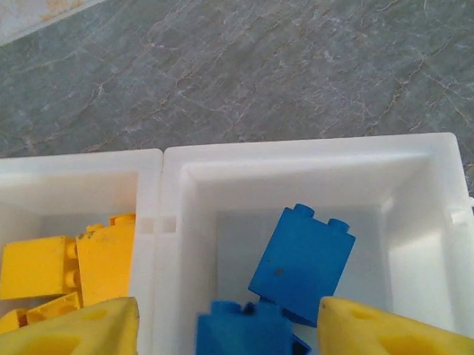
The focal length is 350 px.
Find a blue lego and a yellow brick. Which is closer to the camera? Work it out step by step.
Blue lego: pixel (302, 262), depth ~ 14.2 cm
Yellow brick: pixel (38, 266), depth ~ 19.3 cm
Depths: 14.2 < 19.3
Closer: blue lego
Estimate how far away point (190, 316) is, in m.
0.15
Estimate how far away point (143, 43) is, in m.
0.28
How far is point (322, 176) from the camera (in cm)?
15.0
